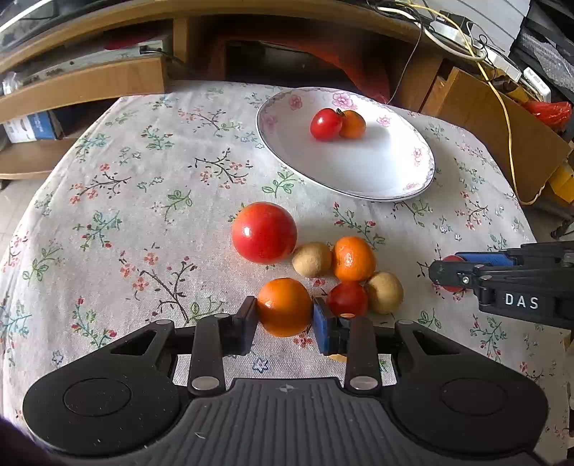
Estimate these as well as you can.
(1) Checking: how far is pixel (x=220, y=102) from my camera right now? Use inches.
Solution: About 11.8 inches from the camera.
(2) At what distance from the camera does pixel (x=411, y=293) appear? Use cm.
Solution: The depth is 19.2 centimetres.
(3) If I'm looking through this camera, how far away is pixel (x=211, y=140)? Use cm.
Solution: It's about 25.1 centimetres away.
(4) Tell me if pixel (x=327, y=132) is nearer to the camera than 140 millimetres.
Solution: no
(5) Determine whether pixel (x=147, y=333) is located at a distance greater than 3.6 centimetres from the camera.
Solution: yes
